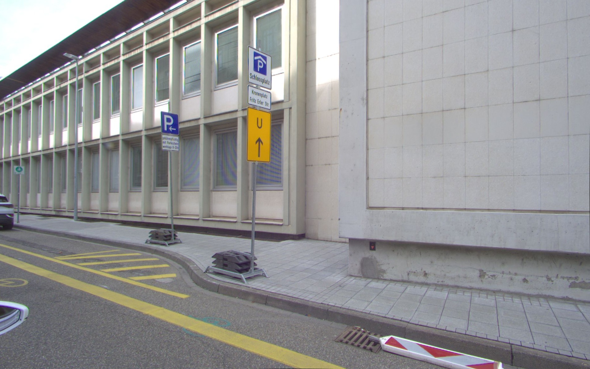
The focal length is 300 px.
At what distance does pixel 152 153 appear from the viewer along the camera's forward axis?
1379 cm

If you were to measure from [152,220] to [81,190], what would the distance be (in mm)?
7825

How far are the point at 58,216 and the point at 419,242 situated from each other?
20.5 m

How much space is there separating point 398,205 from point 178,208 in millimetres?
10109

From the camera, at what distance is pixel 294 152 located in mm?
9193

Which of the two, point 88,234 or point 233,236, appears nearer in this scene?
point 233,236

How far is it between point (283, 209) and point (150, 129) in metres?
7.69

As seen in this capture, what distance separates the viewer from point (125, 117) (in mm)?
14706

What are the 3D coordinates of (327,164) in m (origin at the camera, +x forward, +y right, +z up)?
(9.15, 0.97, 0.75)

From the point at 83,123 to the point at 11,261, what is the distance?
13.4 meters

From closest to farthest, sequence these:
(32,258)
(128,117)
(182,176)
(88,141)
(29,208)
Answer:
(32,258)
(182,176)
(128,117)
(88,141)
(29,208)

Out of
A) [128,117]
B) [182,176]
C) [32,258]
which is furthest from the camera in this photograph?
[128,117]

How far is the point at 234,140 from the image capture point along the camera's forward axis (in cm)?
1155

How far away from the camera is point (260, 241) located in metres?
9.28

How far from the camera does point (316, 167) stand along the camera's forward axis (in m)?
9.36

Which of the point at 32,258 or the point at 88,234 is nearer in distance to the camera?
the point at 32,258

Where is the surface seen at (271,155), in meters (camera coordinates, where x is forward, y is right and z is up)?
(5.59, -0.44, 0.62)

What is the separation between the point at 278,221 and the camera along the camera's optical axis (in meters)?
9.86

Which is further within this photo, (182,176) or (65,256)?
(182,176)

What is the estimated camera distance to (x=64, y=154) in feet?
62.1

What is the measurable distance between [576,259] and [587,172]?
1.13 meters

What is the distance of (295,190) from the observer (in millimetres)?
9157

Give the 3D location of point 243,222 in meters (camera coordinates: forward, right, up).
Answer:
(10.22, -1.77, -1.05)
